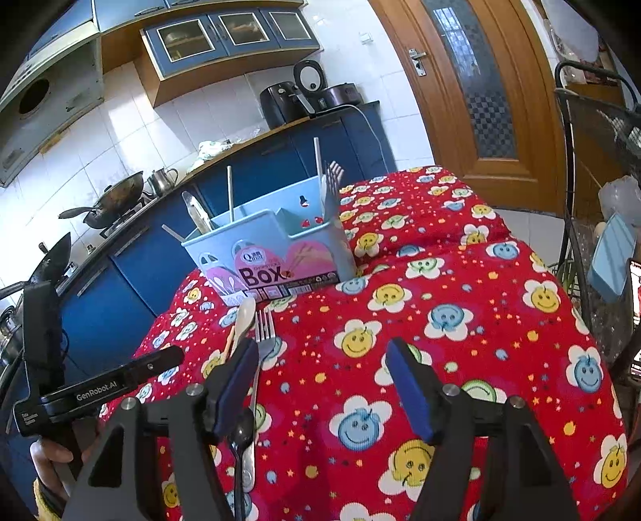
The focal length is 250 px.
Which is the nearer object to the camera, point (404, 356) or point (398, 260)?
point (404, 356)

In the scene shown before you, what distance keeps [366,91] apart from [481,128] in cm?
75.8

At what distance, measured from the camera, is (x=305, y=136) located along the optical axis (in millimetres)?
985

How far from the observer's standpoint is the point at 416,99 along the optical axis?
1062mm

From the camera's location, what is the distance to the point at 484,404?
6.6 cm

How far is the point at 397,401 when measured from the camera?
5.39 inches

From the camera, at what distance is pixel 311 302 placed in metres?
0.255

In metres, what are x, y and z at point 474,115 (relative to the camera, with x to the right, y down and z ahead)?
(0.833, -0.886, 0.916)

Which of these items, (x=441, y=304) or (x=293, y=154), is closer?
(x=441, y=304)

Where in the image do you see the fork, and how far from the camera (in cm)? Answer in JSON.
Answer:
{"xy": [265, 333], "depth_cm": 24.3}

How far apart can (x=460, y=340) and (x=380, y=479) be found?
0.350 ft

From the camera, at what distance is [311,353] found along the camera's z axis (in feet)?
0.662

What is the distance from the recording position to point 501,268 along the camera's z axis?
0.592 ft

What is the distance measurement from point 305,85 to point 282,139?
738 mm

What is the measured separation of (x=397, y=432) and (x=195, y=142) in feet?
4.831

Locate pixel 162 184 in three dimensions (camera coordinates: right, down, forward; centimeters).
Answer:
(-76.5, -45.2, 93.7)

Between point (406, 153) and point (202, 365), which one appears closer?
point (202, 365)

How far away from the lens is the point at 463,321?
161 mm

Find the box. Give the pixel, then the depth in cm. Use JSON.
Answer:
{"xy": [277, 257], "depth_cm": 25.7}

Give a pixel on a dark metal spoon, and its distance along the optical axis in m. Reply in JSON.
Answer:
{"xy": [240, 437], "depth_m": 0.149}
